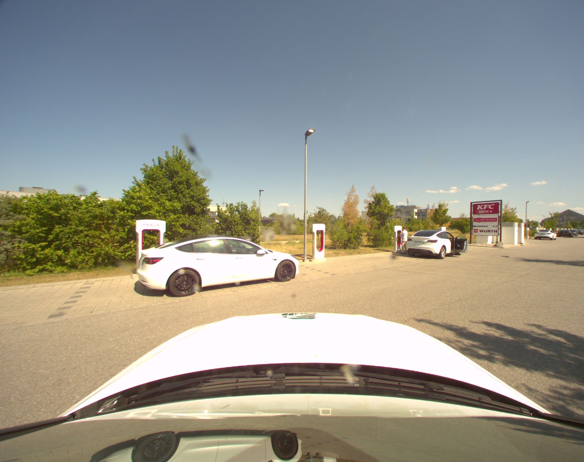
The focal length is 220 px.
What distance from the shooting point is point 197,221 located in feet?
39.6

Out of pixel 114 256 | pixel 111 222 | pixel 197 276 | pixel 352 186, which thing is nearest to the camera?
pixel 197 276

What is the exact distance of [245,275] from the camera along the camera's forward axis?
20.4 ft

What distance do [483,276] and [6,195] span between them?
52.8 ft

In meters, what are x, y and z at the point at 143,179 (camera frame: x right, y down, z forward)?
(-8.22, -2.68, 11.77)

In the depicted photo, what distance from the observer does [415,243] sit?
1282 cm

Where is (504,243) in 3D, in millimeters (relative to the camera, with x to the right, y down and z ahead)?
(21487, 1443, 22551)

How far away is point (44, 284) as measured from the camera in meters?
5.78

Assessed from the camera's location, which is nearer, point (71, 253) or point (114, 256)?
point (71, 253)

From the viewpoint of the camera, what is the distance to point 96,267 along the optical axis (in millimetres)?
8249

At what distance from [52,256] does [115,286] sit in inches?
132

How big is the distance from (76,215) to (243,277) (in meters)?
6.45

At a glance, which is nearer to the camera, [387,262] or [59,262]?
[59,262]

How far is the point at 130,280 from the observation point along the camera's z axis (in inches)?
261

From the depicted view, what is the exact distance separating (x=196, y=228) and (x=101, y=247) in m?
4.45

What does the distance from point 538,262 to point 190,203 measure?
17.6 metres

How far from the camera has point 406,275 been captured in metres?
7.59

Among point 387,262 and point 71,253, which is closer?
point 71,253

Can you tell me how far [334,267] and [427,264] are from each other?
4610 mm

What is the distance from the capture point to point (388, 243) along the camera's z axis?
720 inches

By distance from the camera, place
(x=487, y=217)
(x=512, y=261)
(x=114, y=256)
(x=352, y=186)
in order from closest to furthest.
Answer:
1. (x=114, y=256)
2. (x=512, y=261)
3. (x=487, y=217)
4. (x=352, y=186)

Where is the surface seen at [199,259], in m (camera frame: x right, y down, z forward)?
(-2.43, 0.74, 5.51)

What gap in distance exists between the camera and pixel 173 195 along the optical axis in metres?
11.1
